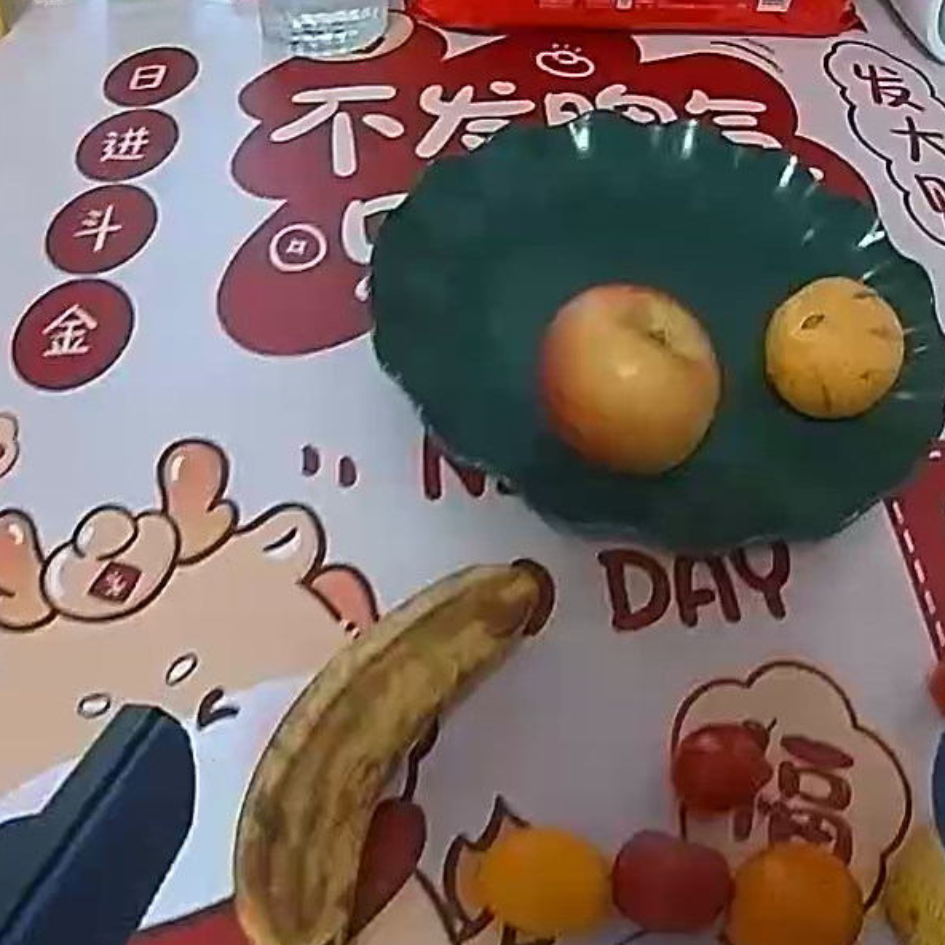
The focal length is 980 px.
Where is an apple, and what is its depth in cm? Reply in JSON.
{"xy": [631, 377], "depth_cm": 31.5}
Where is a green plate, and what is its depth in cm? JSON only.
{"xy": [495, 265], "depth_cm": 40.7}
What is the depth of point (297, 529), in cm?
33.2
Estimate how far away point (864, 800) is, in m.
0.293
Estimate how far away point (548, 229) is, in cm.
42.5
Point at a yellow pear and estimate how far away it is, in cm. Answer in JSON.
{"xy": [942, 928], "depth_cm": 22.1}
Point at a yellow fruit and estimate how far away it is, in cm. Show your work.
Location: (834, 348)
Endpoints: (783, 402), (885, 300)
Span in the image = √((885 - 783)² + (402 - 300)²) = 144 px
Physical span ≈ 5.5 cm
Depth = focal length × physical span / span in the image = 980 × 5.5 / 144 = 37.4 cm
